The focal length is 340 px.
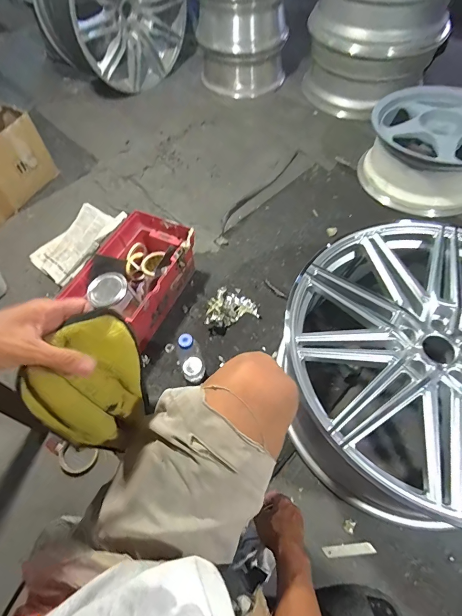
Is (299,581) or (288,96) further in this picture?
(288,96)

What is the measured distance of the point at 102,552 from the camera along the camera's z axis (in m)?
0.370

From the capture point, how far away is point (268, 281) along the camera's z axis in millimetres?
1020

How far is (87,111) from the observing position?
1626 mm

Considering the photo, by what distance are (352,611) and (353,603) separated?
0.041 feet

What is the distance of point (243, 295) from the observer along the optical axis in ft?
3.260

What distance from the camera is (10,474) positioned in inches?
31.27

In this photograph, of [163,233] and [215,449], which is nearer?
[215,449]

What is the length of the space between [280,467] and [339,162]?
1070mm

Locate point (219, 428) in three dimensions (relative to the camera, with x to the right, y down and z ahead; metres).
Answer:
(-0.012, 0.132, 0.379)

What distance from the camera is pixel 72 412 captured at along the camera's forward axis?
0.419m

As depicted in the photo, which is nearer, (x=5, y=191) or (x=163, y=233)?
(x=163, y=233)

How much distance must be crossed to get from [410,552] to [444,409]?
0.306 m

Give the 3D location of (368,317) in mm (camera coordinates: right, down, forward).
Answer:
(272, 18, 679)

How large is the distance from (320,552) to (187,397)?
50.9 cm

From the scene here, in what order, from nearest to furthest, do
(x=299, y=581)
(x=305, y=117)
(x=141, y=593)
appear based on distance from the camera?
(x=141, y=593)
(x=299, y=581)
(x=305, y=117)

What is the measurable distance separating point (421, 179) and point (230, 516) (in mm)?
1158

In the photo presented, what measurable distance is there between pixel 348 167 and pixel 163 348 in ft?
3.069

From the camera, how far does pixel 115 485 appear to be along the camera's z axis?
422mm

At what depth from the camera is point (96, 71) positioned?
4.739ft

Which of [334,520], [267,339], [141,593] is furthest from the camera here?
[267,339]

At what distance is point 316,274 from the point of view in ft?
2.373

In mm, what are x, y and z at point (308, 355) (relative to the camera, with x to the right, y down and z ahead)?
(144, 88, 641)
